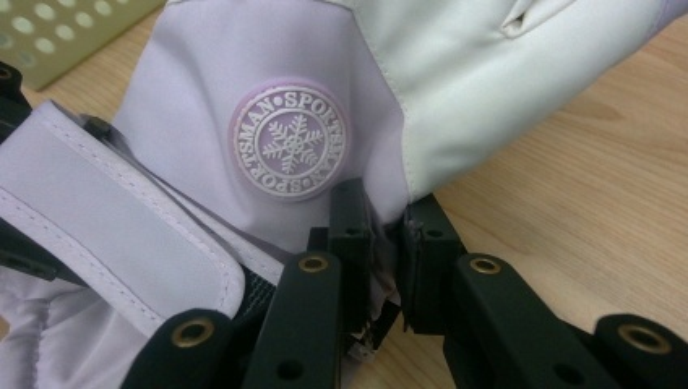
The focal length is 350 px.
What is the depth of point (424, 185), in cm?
9.3
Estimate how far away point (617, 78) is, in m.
0.192
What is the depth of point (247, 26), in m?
0.088
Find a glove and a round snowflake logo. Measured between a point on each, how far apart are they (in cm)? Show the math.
Glove: pixel (297, 94), depth ≈ 9.0 cm
Round snowflake logo: pixel (289, 127), depth ≈ 9.2 cm
Difference across the image ≈ 0.8 cm
Depth difference = 9.2 − 9.0 = 0.2 cm
Distance = √(difference across the image² + depth difference²) = √(0.8² + 0.2²) = 0.8 cm
